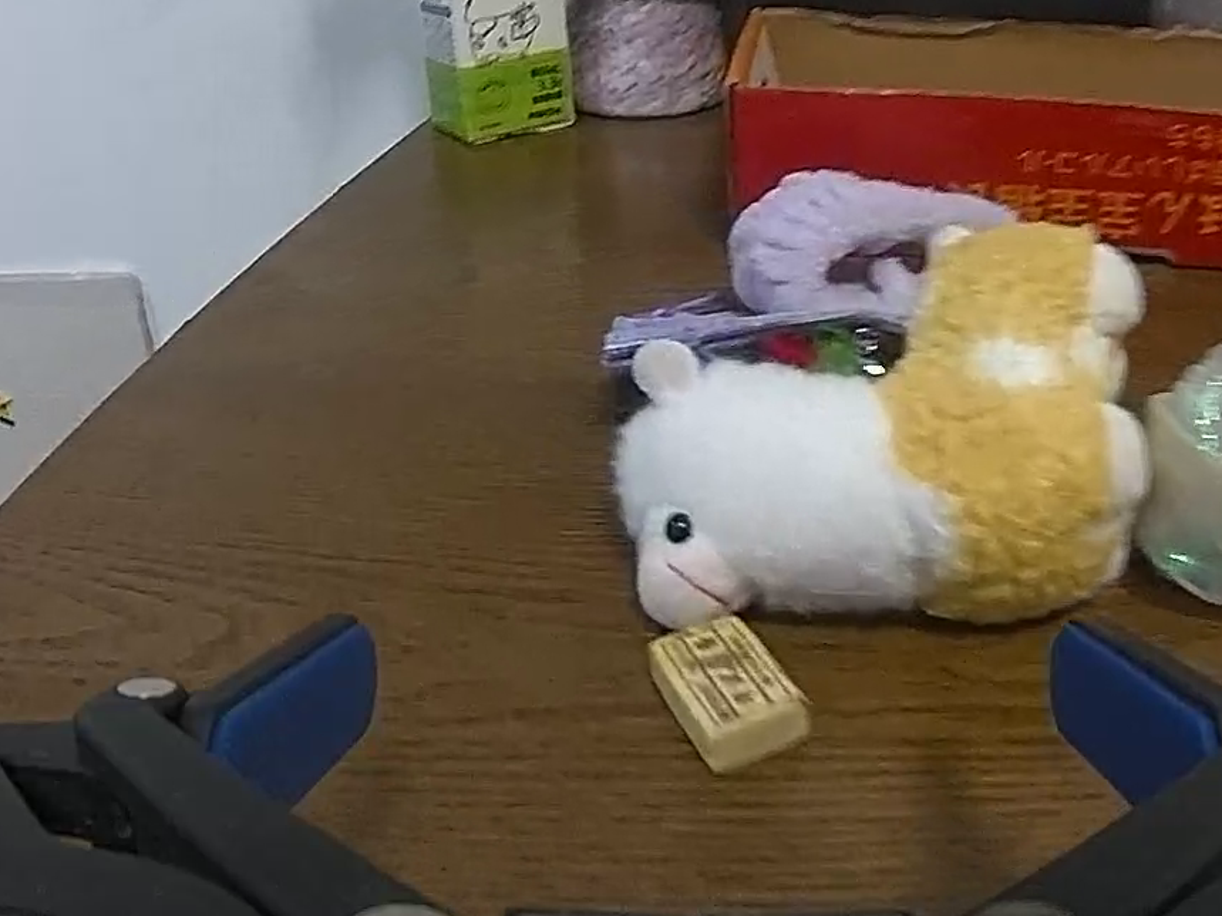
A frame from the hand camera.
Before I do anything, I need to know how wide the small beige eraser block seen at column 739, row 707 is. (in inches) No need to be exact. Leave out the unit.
1

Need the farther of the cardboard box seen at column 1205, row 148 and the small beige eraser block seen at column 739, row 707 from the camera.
cardboard box

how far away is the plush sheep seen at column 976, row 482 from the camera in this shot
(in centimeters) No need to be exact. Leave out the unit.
21

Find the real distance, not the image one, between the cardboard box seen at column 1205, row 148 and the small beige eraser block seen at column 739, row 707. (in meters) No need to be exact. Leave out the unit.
0.32

